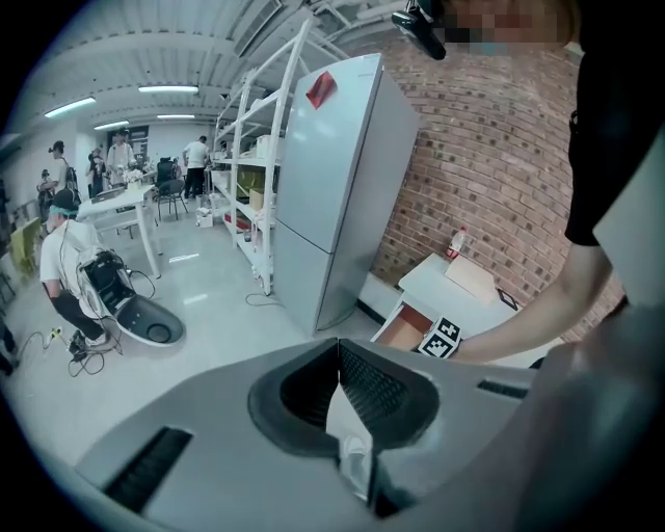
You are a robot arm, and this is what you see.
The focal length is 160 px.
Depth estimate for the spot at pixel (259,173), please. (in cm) ~150 cm
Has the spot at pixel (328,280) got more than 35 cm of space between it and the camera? yes
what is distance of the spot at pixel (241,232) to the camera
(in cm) ~173 cm
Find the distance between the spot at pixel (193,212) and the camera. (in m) ~2.31 m
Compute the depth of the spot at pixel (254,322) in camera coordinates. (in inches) ~40 in
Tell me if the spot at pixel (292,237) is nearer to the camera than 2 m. yes
